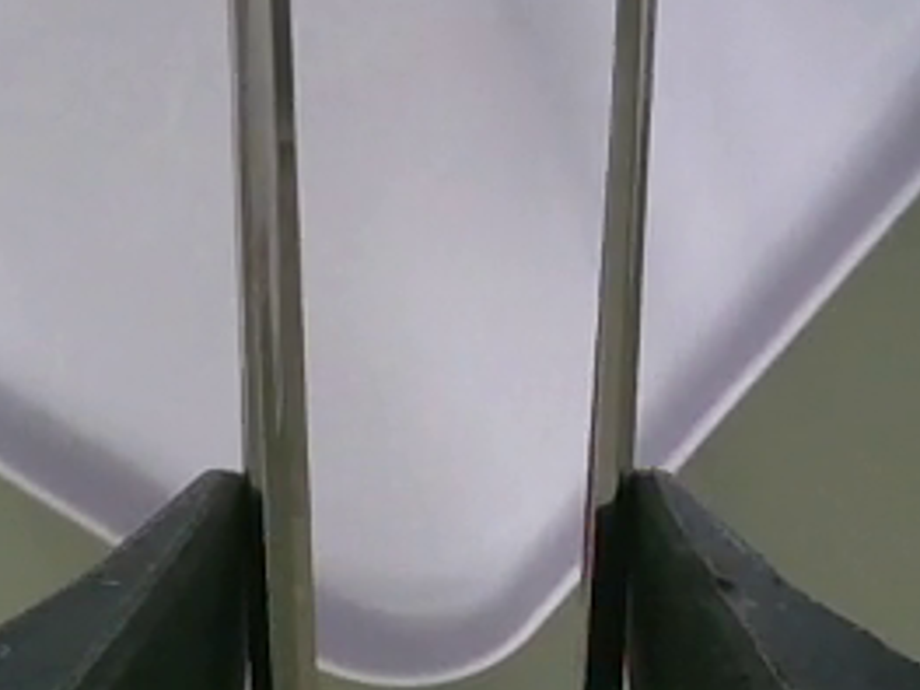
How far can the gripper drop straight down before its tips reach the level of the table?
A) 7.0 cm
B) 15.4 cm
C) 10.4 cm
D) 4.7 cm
C) 10.4 cm
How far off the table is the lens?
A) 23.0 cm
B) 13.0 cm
A) 23.0 cm
